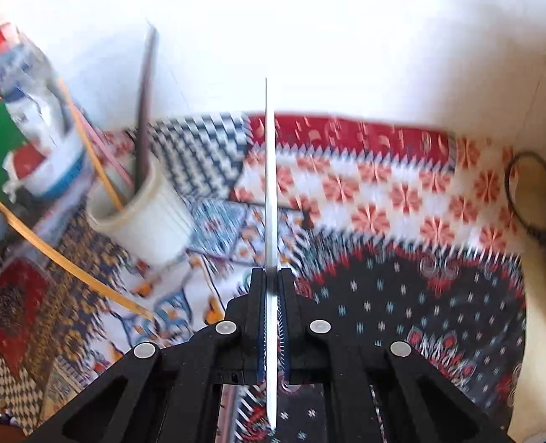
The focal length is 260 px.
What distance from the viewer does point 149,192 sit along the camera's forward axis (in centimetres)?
20.3

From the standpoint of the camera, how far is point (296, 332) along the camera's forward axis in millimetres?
77

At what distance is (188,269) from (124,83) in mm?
302

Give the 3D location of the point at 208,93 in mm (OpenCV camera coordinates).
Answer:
(-83, -167, 301)

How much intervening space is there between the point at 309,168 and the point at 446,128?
6.89 inches

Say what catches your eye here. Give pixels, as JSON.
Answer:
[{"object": "white chopstick", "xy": [270, 188]}]

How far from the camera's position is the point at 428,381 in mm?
51

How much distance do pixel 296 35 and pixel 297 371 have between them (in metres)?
0.267

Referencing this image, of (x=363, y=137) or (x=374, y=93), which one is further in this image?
(x=363, y=137)

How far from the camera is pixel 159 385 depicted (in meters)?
0.058

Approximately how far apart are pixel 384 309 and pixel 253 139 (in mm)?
252

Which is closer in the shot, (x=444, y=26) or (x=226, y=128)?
(x=444, y=26)

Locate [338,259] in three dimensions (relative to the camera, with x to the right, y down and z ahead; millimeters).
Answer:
(61, 36, 235)

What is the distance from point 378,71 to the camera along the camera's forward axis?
21.4 centimetres

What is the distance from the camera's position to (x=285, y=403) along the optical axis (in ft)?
0.575

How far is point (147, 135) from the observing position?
0.694ft

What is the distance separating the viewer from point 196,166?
1.123ft
